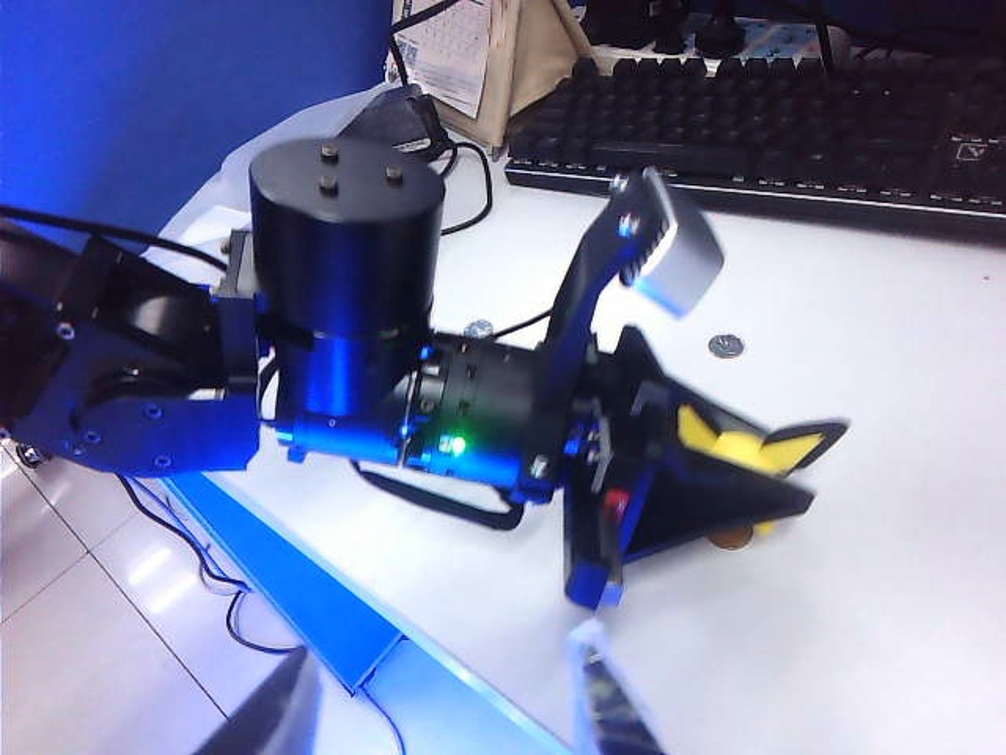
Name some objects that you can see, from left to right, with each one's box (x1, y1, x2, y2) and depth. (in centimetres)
1. black keyboard: [506, 58, 1006, 241]; 42.2 cm
2. silver coin: [709, 333, 745, 359]; 39.3 cm

